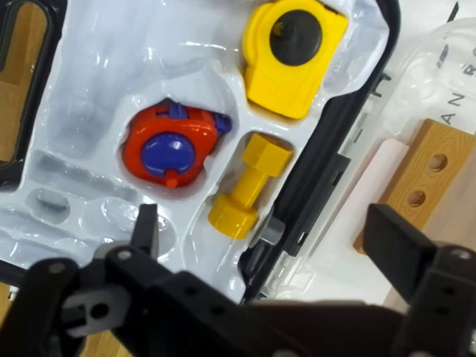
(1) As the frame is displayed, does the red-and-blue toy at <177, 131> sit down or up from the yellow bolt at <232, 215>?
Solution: up
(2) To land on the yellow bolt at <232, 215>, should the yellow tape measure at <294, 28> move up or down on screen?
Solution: down
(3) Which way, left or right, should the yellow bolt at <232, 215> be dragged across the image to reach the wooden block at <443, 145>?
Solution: right
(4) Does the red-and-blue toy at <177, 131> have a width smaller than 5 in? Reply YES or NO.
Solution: YES
